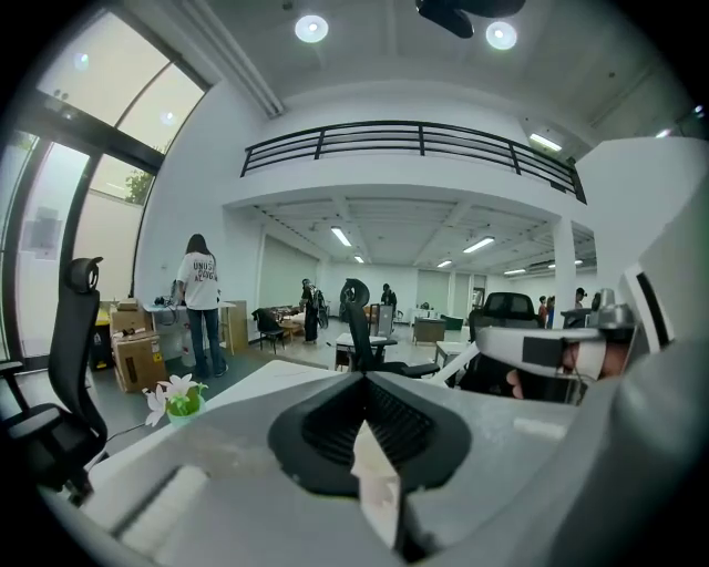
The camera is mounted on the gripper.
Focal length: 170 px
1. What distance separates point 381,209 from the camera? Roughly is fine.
2.7 m
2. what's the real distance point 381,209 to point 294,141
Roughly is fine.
1.9 m
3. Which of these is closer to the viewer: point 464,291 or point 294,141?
point 294,141
